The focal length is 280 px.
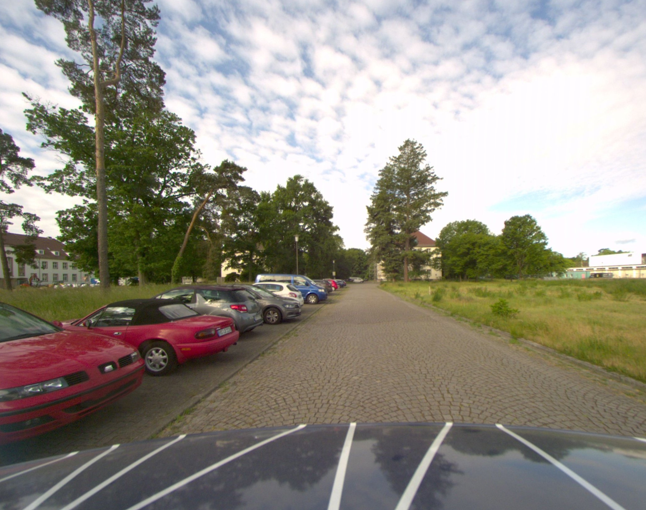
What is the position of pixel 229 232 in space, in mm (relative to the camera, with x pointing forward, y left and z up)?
(46382, 14103, 3280)

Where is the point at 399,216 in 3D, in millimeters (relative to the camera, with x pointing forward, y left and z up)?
(53898, -14934, 7365)

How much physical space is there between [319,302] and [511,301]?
1220cm

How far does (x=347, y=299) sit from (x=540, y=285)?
27246mm

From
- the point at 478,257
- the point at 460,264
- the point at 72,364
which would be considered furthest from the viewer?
the point at 460,264

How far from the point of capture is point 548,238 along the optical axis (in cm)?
4201

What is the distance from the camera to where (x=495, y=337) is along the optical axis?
7.41m

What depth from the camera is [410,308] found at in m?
14.7

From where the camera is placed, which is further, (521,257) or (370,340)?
(521,257)

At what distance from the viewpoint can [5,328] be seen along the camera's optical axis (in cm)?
395

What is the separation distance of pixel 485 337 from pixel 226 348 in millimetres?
6938

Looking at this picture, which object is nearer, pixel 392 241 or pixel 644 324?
pixel 644 324

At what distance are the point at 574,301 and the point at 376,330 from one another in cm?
1397

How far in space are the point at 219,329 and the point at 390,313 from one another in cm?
893

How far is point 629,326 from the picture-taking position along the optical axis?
24.9 feet

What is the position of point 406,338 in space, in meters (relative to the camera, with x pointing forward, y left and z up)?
(7.38, -2.29, -2.28)

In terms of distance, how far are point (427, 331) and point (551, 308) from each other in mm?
8796

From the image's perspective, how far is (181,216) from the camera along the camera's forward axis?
149 feet

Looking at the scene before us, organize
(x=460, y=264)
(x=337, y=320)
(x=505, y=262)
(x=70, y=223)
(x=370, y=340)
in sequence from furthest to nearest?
(x=70, y=223)
(x=460, y=264)
(x=505, y=262)
(x=337, y=320)
(x=370, y=340)

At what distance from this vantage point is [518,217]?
4399cm

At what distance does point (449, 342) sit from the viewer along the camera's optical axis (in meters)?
6.91

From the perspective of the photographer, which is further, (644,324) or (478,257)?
(478,257)

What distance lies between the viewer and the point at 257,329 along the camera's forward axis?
8075 millimetres
